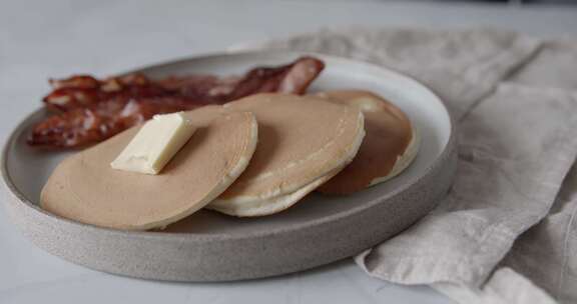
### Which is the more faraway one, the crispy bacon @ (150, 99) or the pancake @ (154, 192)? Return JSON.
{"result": "crispy bacon"}

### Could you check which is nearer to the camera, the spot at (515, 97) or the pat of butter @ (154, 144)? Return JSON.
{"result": "pat of butter @ (154, 144)"}

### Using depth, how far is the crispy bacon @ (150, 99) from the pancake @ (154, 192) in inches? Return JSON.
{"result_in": 5.7}

